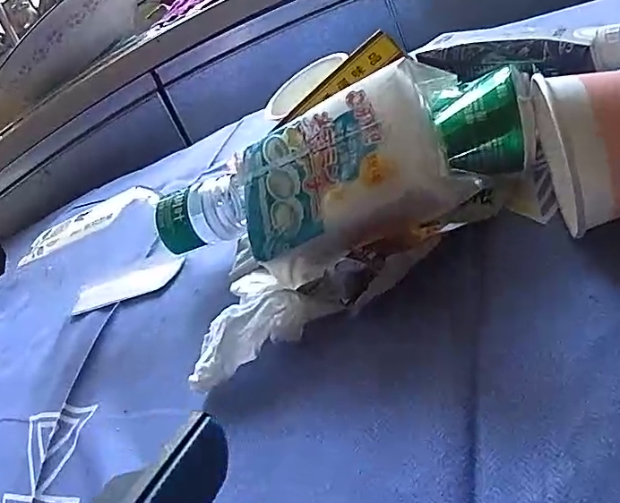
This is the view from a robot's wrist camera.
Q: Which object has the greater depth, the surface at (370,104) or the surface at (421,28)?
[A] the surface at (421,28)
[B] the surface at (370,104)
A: A
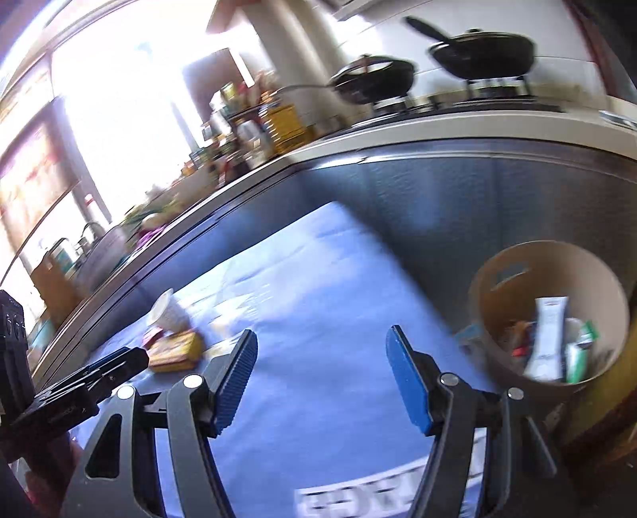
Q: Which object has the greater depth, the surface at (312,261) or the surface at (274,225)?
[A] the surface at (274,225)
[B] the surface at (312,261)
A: A
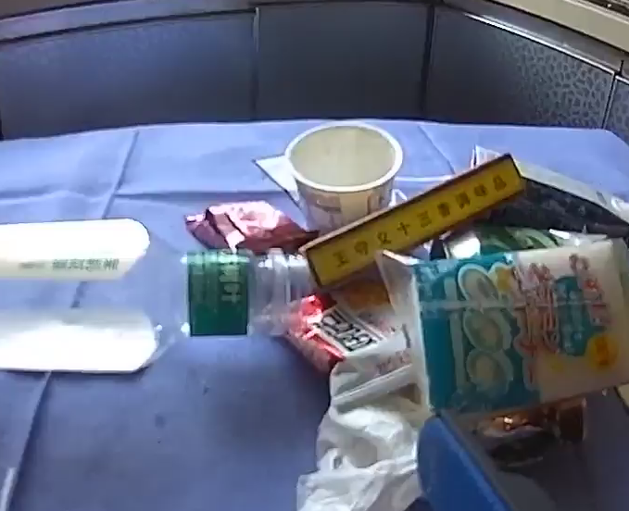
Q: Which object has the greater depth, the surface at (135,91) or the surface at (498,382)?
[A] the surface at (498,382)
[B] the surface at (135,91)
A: B
